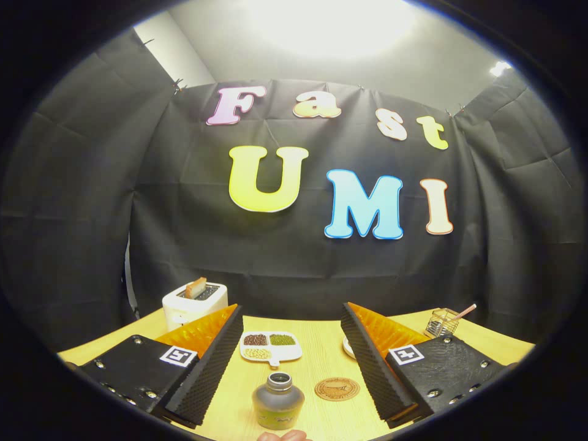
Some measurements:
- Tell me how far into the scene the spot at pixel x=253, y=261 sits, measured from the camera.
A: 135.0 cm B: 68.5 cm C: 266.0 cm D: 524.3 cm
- B
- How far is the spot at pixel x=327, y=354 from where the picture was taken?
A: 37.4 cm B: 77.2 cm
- A
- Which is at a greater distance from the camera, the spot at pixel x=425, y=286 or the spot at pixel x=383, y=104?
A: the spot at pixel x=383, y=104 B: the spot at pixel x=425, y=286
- A
